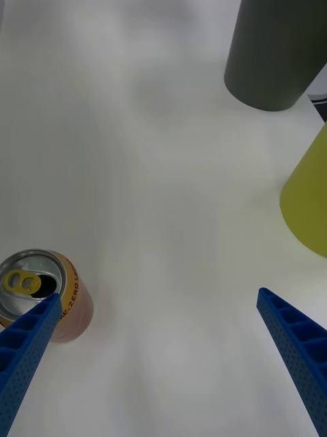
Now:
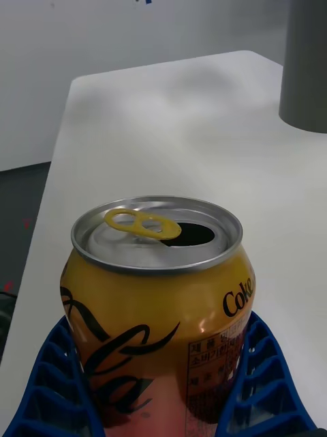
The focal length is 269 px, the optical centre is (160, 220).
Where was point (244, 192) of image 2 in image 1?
[169, 158]
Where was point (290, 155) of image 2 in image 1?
[219, 125]
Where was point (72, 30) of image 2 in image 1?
out of view
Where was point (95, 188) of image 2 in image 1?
[37, 133]
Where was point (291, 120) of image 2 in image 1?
[231, 86]
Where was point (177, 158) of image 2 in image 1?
[119, 110]
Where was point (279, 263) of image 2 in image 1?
[176, 226]
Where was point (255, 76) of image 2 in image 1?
[221, 12]
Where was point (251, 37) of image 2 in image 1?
out of view
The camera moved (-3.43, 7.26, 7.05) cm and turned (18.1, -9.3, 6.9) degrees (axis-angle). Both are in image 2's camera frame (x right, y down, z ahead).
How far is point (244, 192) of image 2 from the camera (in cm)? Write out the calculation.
Same point in image 1: (169, 158)
Lens distortion: small
Without the rotation = (169, 158) rotated by (-18.1, 9.3, -6.9) degrees = (210, 240)
Parallax in y = 240 - 192 = 48 px
Pixels from centre = 240 - 220 = 20 px
Depth = (focal length * move down - pixels from centre * move ahead) / parallax = (269 * 7.26 - 20 * 7.05) / 48 = (1952.94 - 141) / 48 = 1811.94 / 48 = 37.7 cm
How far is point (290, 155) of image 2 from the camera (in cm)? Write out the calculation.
Same point in image 1: (219, 125)
Lens distortion: small
Without the rotation = (219, 125) rotated by (-18.1, 9.3, -6.9) degrees = (255, 203)
Parallax in y = 203 - 155 = 48 px
Pixels from centre = 203 - 220 = -17 px
Depth = (focal length * move down - pixels from centre * move ahead) / parallax = (269 * 7.26 - (-17) * 7.05) / 48 = (1952.94 - (-119.85)) / 48 = 2072.79 / 48 = 43.2 cm
